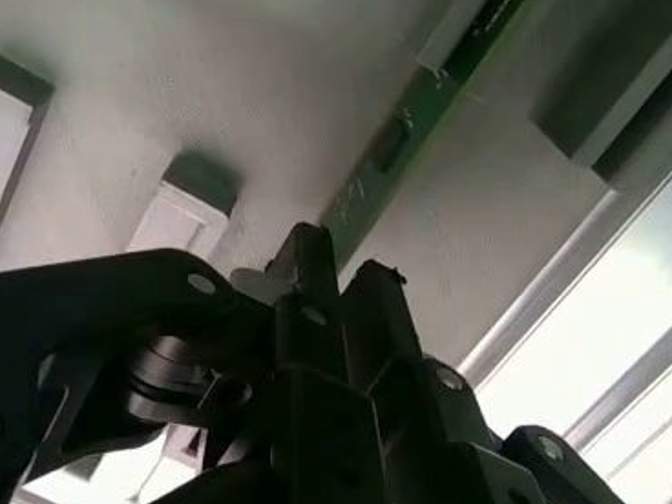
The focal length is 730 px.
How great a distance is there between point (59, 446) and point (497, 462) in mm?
60

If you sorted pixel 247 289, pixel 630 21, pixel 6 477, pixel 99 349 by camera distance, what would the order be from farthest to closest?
pixel 630 21
pixel 247 289
pixel 99 349
pixel 6 477

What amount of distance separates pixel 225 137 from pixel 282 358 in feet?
0.242

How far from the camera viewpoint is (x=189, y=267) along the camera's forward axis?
0.386 feet

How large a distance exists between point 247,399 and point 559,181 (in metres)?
0.096

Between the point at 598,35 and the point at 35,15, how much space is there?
11.8cm

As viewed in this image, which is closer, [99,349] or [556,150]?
[99,349]

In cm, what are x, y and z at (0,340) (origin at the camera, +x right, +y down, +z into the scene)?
(-3.9, 1.0, 8.1)

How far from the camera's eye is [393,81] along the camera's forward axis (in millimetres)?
162

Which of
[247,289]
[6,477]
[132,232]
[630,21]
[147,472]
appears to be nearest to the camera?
[6,477]

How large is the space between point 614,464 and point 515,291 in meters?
0.073

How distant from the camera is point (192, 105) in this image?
162 millimetres

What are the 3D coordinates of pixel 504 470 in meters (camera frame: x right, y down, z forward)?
(0.023, 0.030, 0.098)

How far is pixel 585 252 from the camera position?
187mm

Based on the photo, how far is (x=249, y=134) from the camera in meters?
0.165

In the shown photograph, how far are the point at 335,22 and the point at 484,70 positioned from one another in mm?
38

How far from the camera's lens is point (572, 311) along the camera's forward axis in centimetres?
19.4

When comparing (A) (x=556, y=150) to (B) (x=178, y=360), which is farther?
(A) (x=556, y=150)

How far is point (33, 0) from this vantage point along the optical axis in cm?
15.3

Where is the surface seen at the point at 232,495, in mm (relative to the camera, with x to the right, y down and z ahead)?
(-12, 28, 81)

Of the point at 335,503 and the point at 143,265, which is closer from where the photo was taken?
the point at 335,503

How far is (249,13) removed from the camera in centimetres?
15.5

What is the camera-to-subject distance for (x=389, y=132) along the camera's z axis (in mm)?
161
